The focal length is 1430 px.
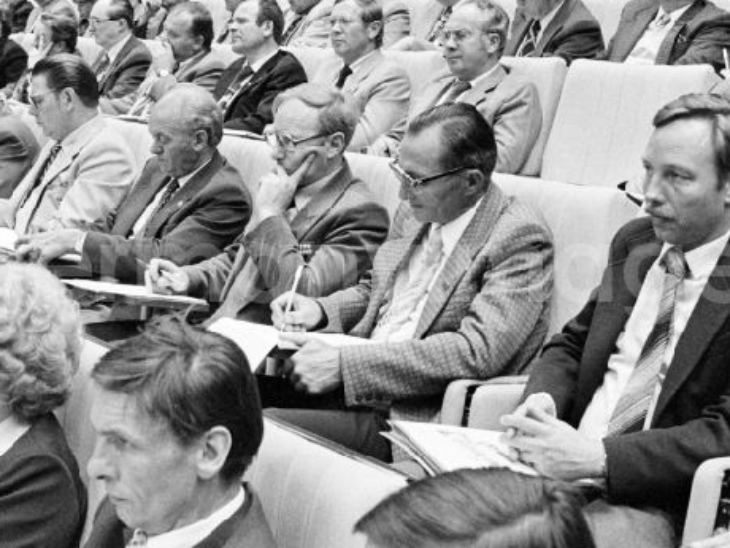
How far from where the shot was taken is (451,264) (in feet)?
9.45

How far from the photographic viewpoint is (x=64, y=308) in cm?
224

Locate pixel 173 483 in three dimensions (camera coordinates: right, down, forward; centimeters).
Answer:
(-24, 26, 176)

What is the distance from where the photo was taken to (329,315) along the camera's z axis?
10.5ft

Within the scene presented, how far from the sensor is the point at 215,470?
1770 mm

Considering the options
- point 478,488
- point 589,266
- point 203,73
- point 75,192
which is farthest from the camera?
point 203,73

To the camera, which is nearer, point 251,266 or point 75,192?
point 251,266

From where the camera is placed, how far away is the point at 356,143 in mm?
4599

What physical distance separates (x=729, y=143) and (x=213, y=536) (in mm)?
1094

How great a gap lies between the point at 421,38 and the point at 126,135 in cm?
167

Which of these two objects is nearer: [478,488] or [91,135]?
[478,488]

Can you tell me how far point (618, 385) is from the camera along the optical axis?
96.6 inches

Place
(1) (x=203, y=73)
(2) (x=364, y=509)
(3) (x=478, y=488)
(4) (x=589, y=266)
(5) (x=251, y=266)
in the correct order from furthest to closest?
(1) (x=203, y=73) → (5) (x=251, y=266) → (4) (x=589, y=266) → (2) (x=364, y=509) → (3) (x=478, y=488)

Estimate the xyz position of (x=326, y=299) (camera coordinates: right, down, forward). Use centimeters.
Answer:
(-9, 6, 324)

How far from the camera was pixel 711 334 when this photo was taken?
2.26 meters

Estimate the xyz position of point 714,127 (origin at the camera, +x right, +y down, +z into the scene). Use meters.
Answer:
(0.56, -0.23, 2.31)

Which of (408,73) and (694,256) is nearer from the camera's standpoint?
(694,256)

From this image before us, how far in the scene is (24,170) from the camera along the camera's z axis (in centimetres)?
493

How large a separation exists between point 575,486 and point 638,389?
0.71 ft

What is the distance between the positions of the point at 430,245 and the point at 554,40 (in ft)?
6.83

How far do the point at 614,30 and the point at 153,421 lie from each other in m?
4.10

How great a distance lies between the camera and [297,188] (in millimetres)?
3540

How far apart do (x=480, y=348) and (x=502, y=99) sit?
1.44 metres
